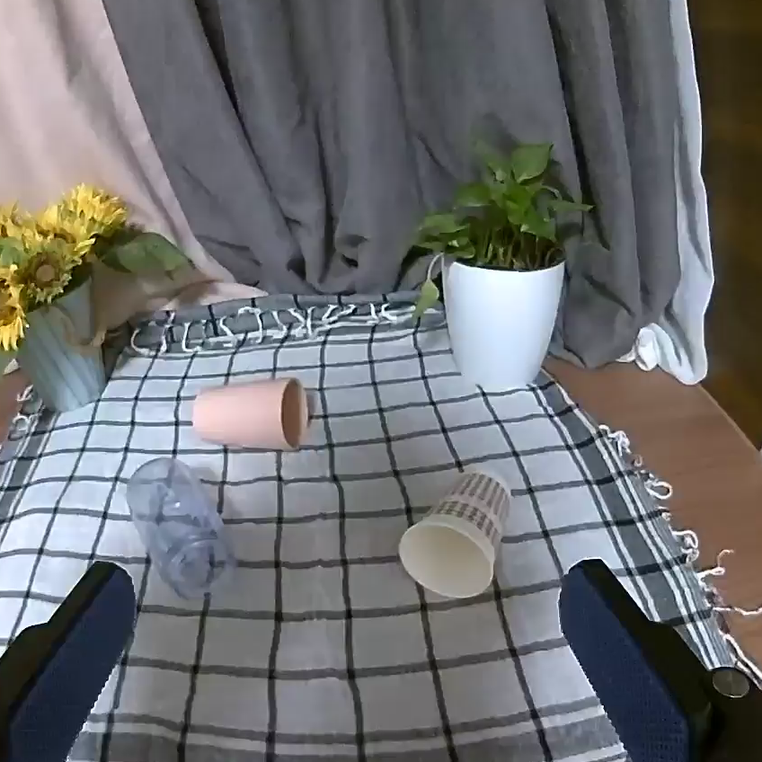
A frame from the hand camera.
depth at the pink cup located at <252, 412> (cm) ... 54.0
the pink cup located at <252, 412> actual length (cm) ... 12.4
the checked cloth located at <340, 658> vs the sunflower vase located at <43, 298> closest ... checked cloth
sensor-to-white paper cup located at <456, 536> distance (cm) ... 38.3
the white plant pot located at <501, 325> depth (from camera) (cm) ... 57.4
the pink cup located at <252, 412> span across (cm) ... 6.7
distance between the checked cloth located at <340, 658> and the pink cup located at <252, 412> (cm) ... 25.8
